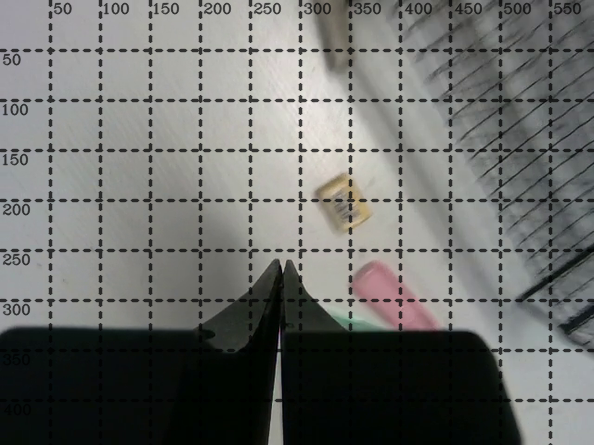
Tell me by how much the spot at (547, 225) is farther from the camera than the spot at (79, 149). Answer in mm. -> approx. 41 mm
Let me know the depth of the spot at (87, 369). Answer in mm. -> approx. 31 mm
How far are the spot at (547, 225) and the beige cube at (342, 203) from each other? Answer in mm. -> approx. 158 mm
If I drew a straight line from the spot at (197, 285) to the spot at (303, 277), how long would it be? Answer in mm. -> approx. 73 mm
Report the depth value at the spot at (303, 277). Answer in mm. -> approx. 253 mm
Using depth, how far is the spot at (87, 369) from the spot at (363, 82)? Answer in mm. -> approx. 236 mm
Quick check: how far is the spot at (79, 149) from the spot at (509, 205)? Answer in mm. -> approx. 291 mm
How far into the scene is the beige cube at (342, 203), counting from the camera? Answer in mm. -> approx. 233 mm
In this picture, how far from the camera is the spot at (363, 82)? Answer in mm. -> approx. 233 mm
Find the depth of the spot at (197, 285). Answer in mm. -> approx. 246 mm
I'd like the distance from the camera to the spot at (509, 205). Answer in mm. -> approx. 258 mm
